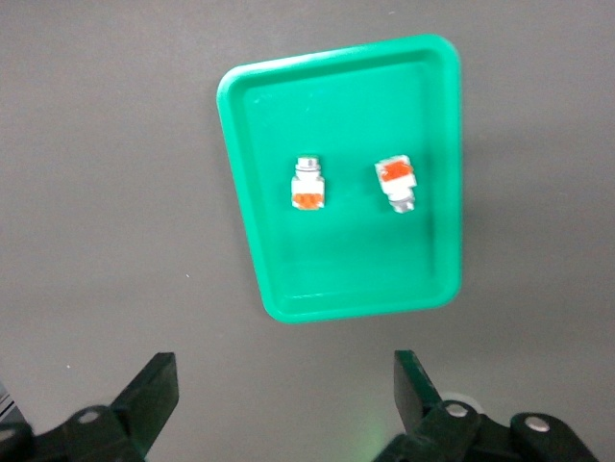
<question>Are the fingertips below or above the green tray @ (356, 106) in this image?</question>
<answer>below</answer>
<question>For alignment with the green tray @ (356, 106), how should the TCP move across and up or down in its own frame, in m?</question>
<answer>0.063 meters to the right and 0.189 meters up</answer>
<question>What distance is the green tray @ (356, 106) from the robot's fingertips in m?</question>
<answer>0.352 meters</answer>
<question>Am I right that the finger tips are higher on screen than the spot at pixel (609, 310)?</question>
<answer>no</answer>
